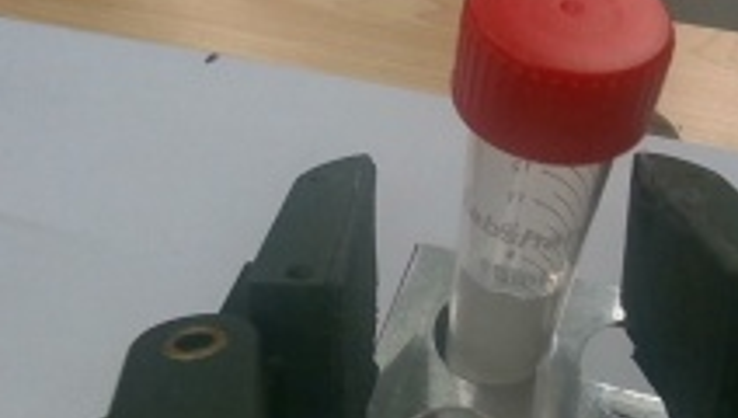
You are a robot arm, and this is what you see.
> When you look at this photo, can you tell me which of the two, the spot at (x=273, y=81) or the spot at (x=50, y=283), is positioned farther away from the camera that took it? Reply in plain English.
the spot at (x=273, y=81)
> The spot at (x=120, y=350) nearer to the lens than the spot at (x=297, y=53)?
yes
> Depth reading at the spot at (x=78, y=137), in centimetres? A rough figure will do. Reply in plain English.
The spot at (x=78, y=137) sits about 27 centimeters away.
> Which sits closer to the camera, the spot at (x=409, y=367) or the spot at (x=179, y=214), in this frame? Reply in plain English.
It looks like the spot at (x=409, y=367) is nearer.
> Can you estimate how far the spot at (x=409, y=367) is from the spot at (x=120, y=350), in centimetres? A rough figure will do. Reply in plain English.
I'd say 12 centimeters.
